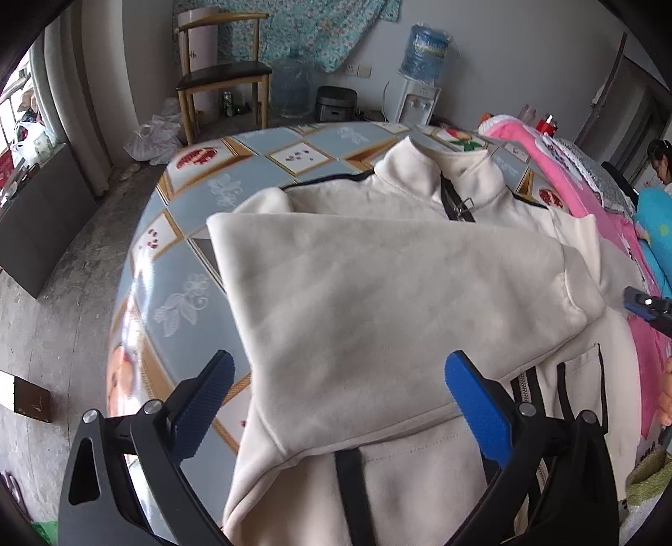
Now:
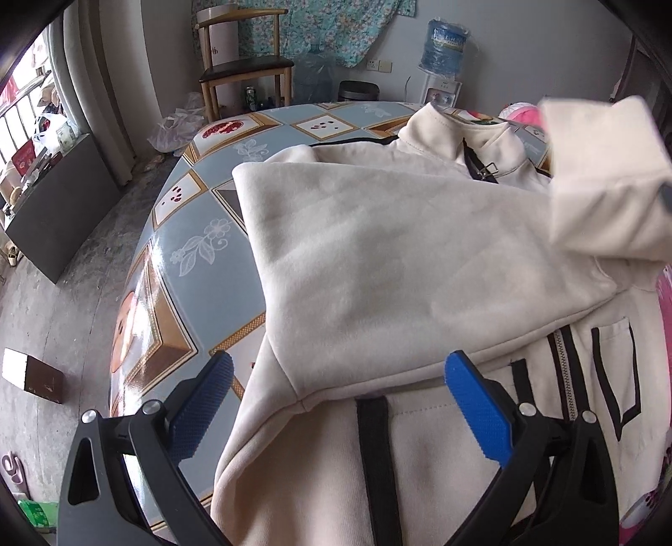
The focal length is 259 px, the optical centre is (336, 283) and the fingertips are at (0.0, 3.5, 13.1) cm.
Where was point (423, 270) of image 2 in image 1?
[395, 327]
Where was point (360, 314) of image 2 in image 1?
[335, 379]
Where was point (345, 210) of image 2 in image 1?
[319, 268]
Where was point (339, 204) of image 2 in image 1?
[313, 261]
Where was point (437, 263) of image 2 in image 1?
[408, 319]
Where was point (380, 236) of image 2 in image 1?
[354, 295]
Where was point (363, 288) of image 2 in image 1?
[338, 353]
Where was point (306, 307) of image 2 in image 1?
[287, 374]
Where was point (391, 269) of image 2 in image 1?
[364, 331]
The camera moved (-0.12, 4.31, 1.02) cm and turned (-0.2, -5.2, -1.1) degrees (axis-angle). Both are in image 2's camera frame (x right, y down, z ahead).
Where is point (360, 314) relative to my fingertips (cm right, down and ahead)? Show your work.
Match in image 1: (335, 379)
Lens distortion: too large to triangulate
Depth by eye ~ 14.0 cm
Right of the camera = (x - centre x) * depth / focal length = (360 - 336) * 14.0 / 259 = 1.3 cm
Down from the camera = (y - centre y) * depth / focal length = (314 - 283) * 14.0 / 259 = 1.7 cm
From the fingertips = (right, down, depth) - fingertips = (1.3, 1.7, 14.0) - (0.0, 3.5, 13.1) = (1.3, -1.8, 0.9) cm
Is that point where the fingertips would close? maybe
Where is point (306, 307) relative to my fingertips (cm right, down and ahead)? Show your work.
Match in image 1: (287, 374)
Lens distortion: too large to triangulate
Depth by eye ~ 14.1 cm
Right of the camera = (x - centre x) * depth / focal length = (306 - 336) * 14.1 / 259 = -1.6 cm
Down from the camera = (y - centre y) * depth / focal length = (307 - 283) * 14.1 / 259 = 1.3 cm
From the fingertips = (right, down, depth) - fingertips = (-1.6, 1.3, 14.1) - (0.0, 3.5, 13.1) = (-1.6, -2.2, 1.0) cm
Is that point where the fingertips would close? no
